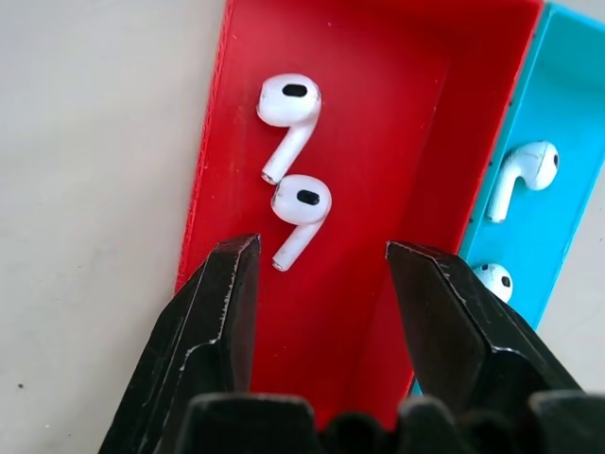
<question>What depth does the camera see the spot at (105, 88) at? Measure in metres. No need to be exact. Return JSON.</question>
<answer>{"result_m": 0.10}</answer>
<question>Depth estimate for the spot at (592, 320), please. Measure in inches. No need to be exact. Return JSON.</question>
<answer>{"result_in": 6}</answer>
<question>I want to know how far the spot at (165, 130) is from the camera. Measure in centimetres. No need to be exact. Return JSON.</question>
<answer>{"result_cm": 11}</answer>
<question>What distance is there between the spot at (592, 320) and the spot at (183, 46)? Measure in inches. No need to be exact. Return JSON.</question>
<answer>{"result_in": 7}</answer>
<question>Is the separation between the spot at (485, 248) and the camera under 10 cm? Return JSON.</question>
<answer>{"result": false}</answer>
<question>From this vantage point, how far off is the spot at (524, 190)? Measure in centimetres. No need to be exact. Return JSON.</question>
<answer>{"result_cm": 14}</answer>
